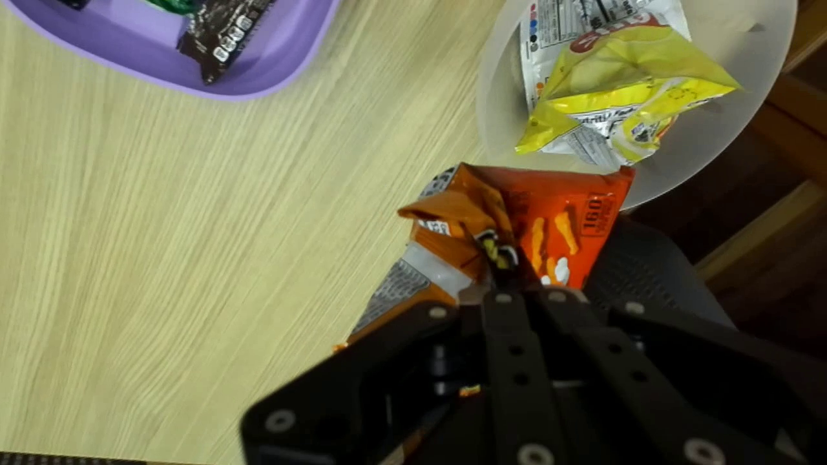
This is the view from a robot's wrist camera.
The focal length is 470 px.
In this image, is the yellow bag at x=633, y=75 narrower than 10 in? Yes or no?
yes
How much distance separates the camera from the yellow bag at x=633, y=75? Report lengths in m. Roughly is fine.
0.25 m
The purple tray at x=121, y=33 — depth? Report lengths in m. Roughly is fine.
0.30 m
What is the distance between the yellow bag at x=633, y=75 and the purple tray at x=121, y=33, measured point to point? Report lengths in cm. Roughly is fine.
31 cm
